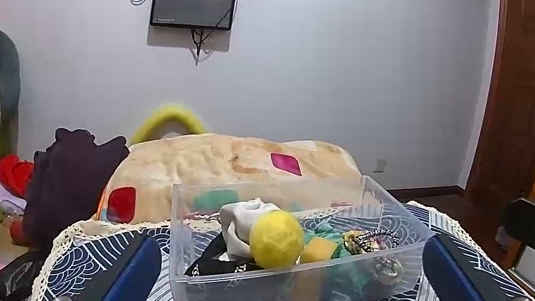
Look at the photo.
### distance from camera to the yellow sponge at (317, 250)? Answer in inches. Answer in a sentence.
Looking through the camera, the yellow sponge at (317, 250) is about 10.8 in away.

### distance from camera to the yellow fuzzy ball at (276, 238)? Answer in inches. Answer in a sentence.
Looking through the camera, the yellow fuzzy ball at (276, 238) is about 9.1 in away.

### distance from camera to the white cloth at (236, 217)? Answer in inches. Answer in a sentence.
Looking through the camera, the white cloth at (236, 217) is about 10.3 in away.

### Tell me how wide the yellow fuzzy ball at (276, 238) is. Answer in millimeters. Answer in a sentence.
The yellow fuzzy ball at (276, 238) has a width of 42 mm.

